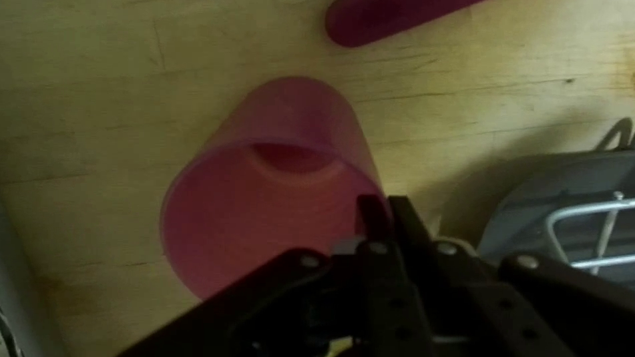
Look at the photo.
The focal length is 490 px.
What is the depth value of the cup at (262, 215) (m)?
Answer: 0.216 m
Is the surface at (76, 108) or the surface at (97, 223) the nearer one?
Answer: the surface at (76, 108)
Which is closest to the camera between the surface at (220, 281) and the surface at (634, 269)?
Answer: the surface at (220, 281)
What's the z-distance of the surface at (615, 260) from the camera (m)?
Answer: 0.222 m
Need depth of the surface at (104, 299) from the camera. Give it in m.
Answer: 0.279 m
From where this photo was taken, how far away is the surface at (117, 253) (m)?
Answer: 0.262 m
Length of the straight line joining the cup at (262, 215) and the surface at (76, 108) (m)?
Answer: 0.097 m
